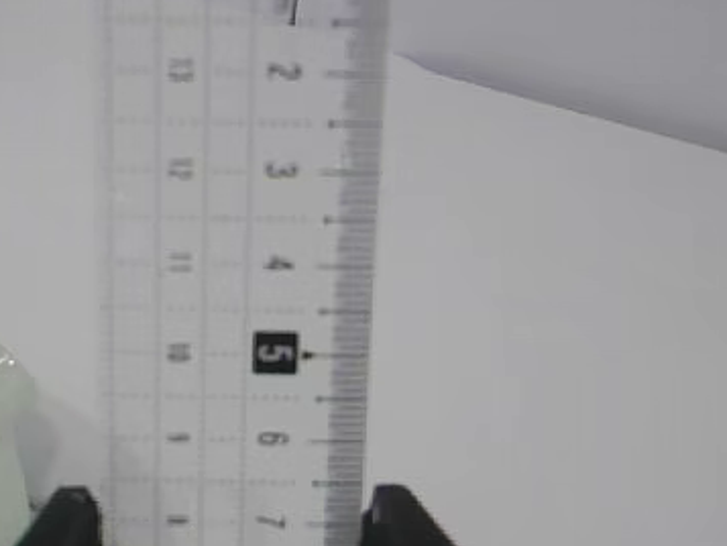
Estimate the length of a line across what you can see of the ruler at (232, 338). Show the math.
Physical size: about 2.8 cm
Endpoints: (105, 333), (369, 344)
Apparent size = sqrt((369 - 105)^2 + (344 - 333)^2) = 264 px
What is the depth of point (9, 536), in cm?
27.2
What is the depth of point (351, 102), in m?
0.100
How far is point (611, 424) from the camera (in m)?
0.424
